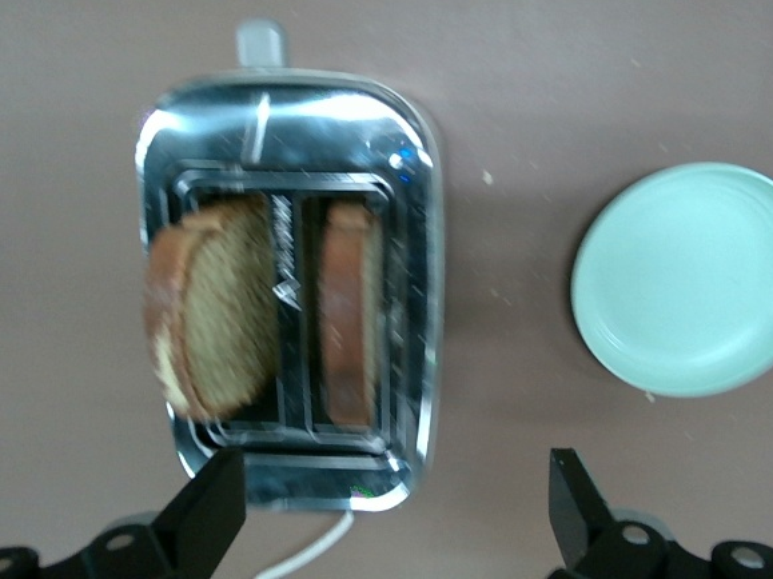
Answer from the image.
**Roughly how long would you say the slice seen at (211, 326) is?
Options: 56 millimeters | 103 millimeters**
103 millimeters

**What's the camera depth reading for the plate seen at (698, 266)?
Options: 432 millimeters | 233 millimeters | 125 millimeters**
432 millimeters

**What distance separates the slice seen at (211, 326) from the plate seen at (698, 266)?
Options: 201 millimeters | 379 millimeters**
379 millimeters

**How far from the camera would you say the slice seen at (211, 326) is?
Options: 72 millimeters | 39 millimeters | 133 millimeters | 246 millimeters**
246 millimeters

